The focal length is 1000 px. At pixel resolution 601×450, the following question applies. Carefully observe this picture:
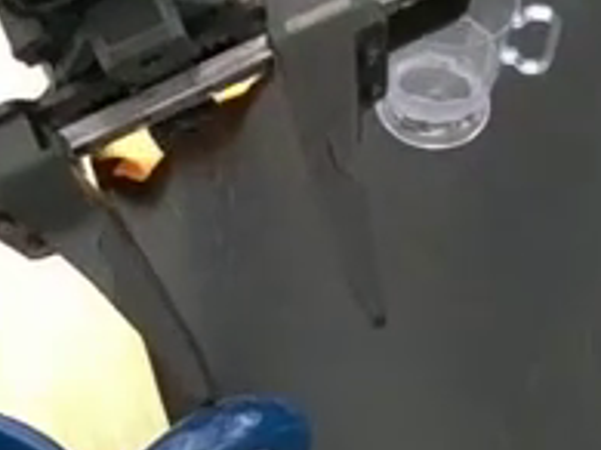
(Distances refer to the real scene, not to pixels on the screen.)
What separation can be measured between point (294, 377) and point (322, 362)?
0.054ft

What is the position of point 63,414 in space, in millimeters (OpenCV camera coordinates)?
(-80, 65, 337)

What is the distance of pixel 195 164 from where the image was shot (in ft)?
1.92

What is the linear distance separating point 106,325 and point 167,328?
9.2cm

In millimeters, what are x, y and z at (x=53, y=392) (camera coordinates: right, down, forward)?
(-84, 58, 342)

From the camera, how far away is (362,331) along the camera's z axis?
0.52m

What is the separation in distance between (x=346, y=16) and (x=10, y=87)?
198 mm

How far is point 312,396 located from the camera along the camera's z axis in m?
0.50

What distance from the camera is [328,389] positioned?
1.643ft

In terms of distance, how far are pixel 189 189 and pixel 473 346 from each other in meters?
0.18

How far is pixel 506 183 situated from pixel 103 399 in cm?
30.8

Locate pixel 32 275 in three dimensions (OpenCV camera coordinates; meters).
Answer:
(-0.097, 0.020, 0.369)

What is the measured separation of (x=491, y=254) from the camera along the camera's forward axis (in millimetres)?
545

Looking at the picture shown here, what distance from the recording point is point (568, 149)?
585 mm

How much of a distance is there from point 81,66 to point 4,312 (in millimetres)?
123

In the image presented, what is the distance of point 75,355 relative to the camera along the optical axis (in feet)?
1.15

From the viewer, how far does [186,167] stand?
58.3cm

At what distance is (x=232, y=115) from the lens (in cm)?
60.5
